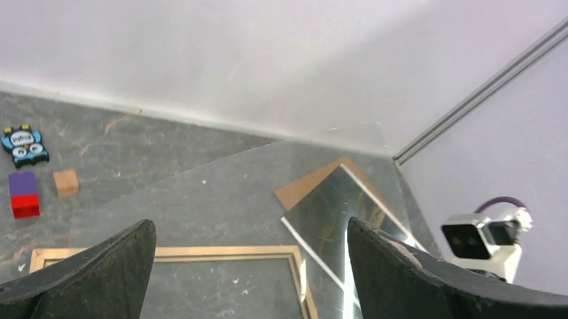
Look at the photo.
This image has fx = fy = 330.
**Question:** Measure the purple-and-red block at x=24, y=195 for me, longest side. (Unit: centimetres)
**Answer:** Probably 6.6 centimetres.

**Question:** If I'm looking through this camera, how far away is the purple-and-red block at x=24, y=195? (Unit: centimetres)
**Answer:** 46.4 centimetres from the camera.

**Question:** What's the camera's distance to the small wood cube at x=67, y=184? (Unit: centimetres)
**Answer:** 50.4 centimetres, roughly.

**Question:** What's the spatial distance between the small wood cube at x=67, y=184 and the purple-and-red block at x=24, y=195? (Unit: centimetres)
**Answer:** My estimate is 5.7 centimetres.

